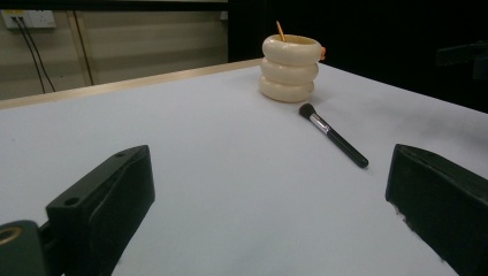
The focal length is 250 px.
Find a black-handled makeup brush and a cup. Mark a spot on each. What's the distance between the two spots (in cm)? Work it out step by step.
Black-handled makeup brush: at (307, 110), depth ≈ 39.0 cm
Cup: at (291, 56), depth ≈ 39.2 cm
Offset in the image plane ≈ 8.9 cm
Depth offset = 39.2 − 39.0 = 0.2 cm
Distance = √(offset in the image plane² + depth offset²) = √(8.9² + 0.2²) = 8.9 cm
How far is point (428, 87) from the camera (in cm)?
87.3
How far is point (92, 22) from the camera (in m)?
1.28
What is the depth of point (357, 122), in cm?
39.8
